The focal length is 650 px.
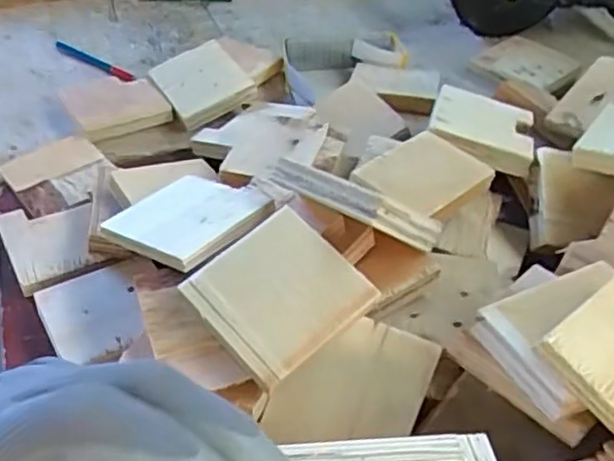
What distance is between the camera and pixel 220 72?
64.9cm

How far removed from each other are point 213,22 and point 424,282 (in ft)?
1.619

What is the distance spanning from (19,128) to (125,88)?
4.51 inches

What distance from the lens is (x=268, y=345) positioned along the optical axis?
0.371 m

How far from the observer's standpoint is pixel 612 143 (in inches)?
20.46

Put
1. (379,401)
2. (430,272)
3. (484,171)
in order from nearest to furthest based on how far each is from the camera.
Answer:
(379,401), (430,272), (484,171)

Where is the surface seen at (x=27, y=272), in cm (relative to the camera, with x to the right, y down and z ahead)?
(-21.1, 3.1, 46.9)

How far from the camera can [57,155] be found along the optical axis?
576 millimetres

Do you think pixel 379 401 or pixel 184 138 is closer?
pixel 379 401

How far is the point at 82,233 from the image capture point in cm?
50.3

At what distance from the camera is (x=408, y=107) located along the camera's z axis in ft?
2.149

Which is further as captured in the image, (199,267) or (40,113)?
(40,113)

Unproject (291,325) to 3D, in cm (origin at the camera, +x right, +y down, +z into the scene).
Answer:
(-1.0, 5.5, 37.9)

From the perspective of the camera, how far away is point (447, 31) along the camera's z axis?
0.828 m

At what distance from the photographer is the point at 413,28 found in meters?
0.838

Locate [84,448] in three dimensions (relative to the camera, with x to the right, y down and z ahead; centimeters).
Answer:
(-6.2, 6.0, 17.2)

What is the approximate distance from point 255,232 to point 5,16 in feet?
1.749

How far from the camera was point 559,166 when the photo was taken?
1.793 ft

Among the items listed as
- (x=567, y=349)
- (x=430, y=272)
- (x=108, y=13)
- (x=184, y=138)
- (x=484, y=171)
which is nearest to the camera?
(x=567, y=349)

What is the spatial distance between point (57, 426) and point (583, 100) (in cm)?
55.4

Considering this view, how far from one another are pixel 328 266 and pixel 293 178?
7.3cm

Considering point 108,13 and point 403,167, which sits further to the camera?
point 108,13

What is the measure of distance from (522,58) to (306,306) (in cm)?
49.3
